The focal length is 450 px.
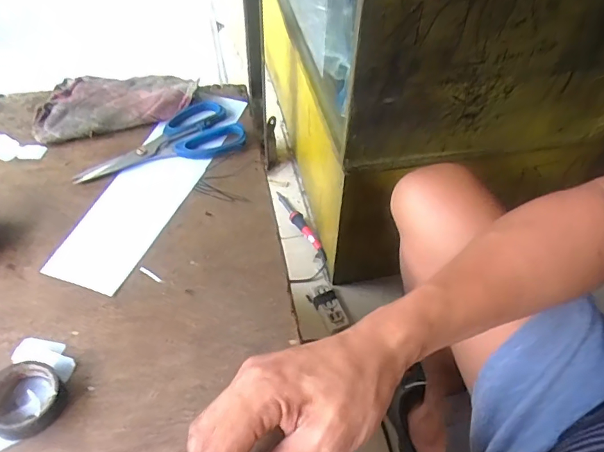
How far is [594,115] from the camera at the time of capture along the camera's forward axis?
71.5cm

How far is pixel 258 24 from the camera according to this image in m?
0.940

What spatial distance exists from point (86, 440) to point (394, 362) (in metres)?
0.208

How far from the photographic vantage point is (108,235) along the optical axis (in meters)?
0.409

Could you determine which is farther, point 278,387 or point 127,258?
point 127,258

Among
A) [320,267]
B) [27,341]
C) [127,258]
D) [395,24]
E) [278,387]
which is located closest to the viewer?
[278,387]

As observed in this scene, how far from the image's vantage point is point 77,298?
0.367 metres

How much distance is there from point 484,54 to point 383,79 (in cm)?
14.0

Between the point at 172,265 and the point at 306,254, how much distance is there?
0.635 metres

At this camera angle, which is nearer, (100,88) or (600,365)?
(600,365)

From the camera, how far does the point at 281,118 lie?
1.391 m

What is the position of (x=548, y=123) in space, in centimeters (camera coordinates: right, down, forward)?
(38.7, -16.0, 70.8)

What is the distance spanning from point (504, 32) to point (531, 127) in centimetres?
18.6

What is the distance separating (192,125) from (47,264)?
21.0cm

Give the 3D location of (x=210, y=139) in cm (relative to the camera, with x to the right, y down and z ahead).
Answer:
(-10.0, -9.5, 49.2)

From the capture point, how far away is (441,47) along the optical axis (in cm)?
57.3

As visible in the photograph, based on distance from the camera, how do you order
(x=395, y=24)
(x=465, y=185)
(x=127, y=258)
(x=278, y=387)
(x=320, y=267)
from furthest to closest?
(x=320, y=267)
(x=395, y=24)
(x=465, y=185)
(x=127, y=258)
(x=278, y=387)

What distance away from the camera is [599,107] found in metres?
0.706

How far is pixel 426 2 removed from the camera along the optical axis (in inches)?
20.43

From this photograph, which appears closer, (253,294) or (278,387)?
(278,387)

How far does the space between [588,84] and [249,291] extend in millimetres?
615

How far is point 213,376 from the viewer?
32.8cm

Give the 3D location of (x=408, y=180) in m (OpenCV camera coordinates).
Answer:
(0.115, -0.049, 0.489)
